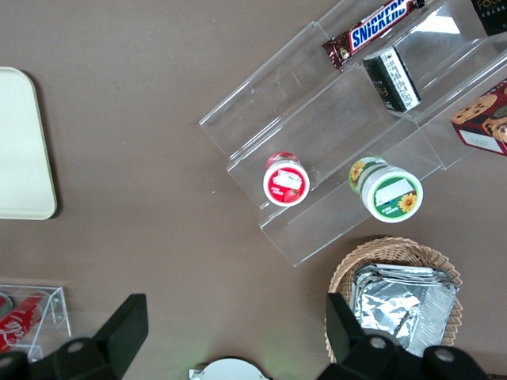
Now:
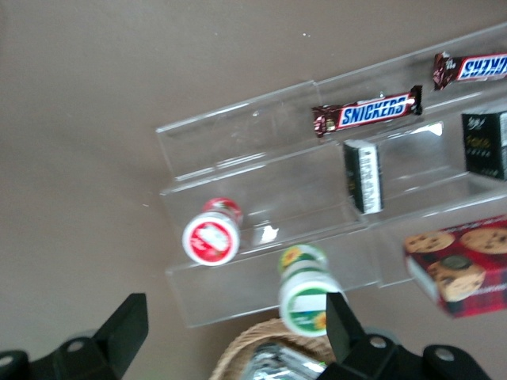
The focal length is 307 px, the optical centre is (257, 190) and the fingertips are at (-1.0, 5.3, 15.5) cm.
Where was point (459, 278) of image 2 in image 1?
out of view
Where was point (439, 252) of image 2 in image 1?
[487, 110]
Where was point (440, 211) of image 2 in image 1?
[475, 80]
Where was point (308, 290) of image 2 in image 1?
[384, 182]
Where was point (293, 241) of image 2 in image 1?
[352, 161]
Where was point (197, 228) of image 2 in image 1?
[272, 177]
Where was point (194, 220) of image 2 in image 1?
[266, 173]
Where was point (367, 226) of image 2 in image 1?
[412, 120]
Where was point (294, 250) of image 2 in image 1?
[357, 165]
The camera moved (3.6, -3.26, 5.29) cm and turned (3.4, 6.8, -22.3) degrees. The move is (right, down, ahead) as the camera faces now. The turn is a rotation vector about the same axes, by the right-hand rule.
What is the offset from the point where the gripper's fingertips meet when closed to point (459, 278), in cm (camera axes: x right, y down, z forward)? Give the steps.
Match in image 1: out of view, so can't triangulate
Depth by eye ~ 24.7 cm
Right of the camera ~ 16.6 cm
Down from the camera ~ 7.2 cm
From the fingertips = (right, down, depth) - fingertips = (16.6, 7.2, 24.7) - (-1.0, 5.3, 15.5) = (17.6, 1.9, 9.2) cm
If I closed now, would that point be between the fingertips? no
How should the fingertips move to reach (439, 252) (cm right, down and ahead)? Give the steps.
Match in image 1: (487, 110)
Lens distortion: small
With the camera's turn undone = (487, 110) rotated by (-3.4, -6.8, 22.3) degrees = (443, 213)
Parallax in y = 213 - 252 = -39 px
Pixels from centre = 213 - 190 = 23 px
Depth = (focal length * move down - pixels from centre * move ahead) / parallax = (307 * (-3.26) - 23 * 5.29) / (-39) = (-1000.82 - 121.67) / (-39) = -1122.49 / (-39) = 28.8 cm
Right of the camera ~ 17.4 cm
Down from the camera ~ 5.9 cm
From the fingertips = (right, down, depth) - fingertips = (17.4, 5.9, 28.8) - (-1.0, 5.3, 15.5) = (18.4, 0.6, 13.3) cm
If I closed now, would that point be between the fingertips? no
